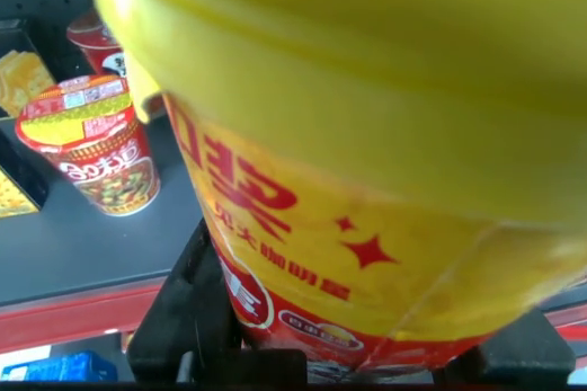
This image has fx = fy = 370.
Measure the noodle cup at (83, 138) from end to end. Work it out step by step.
Physical size ≈ 12.1 cm
Endpoints: (61, 82), (113, 215)
Size in the image = √((113 − 61)² + (215 − 82)²) = 143 px
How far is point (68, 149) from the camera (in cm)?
26.1
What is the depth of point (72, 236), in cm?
33.7
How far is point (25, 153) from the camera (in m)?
0.363
